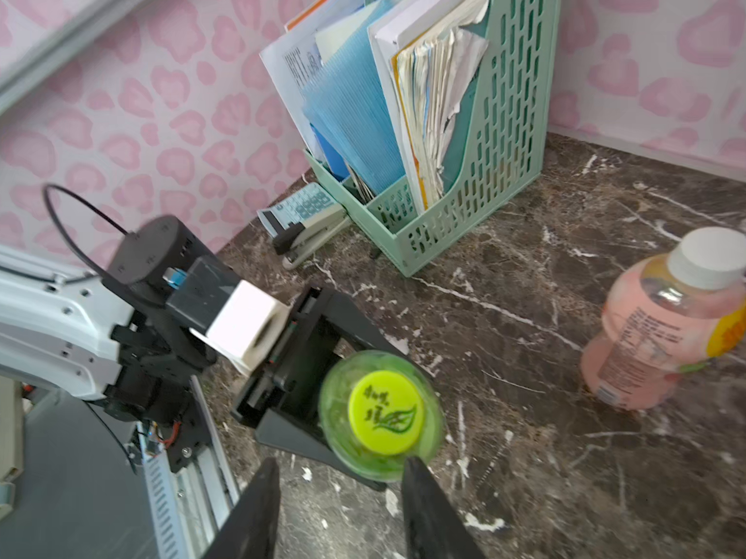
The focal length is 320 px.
Which sits nearest the claw tips: the yellow-green cap at (385, 402) or the bottle at (678, 303)?
=> the yellow-green cap
Work out how far the white cap at (710, 258) is from the camera's viewpoint. Measure in cm. Roughly is fine. Say it as you would aloud.
=> eighteen centimetres
to reach the white cap at (710, 258) do the jaws go right?
=> yes
